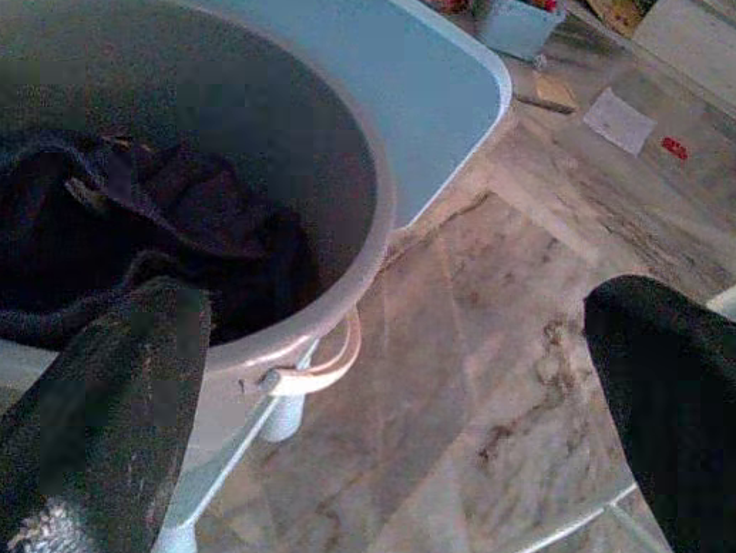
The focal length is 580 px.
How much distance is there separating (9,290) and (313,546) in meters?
0.639

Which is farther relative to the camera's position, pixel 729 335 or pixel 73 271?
pixel 73 271

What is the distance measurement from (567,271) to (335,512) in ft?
2.442

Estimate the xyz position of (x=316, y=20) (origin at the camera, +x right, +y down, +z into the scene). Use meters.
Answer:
(-0.039, -0.197, 0.439)

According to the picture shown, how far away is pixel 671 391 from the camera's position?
0.255 feet

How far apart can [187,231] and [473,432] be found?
734mm

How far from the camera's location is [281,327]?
27.6 centimetres

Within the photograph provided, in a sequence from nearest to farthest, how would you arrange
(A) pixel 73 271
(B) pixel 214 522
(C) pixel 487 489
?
(A) pixel 73 271
(B) pixel 214 522
(C) pixel 487 489

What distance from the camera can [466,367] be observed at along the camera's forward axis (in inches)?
40.97

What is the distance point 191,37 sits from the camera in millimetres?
444

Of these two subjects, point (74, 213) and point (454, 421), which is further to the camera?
point (454, 421)

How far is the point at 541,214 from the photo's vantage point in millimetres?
1363

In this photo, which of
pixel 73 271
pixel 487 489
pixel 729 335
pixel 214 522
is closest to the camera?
pixel 729 335

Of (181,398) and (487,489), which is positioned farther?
(487,489)

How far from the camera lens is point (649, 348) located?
0.268 ft

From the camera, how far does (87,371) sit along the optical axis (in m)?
0.068

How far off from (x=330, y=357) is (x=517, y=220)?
1041mm

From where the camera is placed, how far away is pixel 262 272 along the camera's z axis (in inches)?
15.38

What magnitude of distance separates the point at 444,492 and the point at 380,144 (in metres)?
0.664

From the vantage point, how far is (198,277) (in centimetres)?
35.1

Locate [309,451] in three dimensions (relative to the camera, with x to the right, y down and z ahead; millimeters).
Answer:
(-86, 257, 861)

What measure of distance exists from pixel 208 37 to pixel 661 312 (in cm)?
44.3

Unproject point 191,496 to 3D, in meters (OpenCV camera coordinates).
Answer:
(-0.156, 0.194, 0.514)
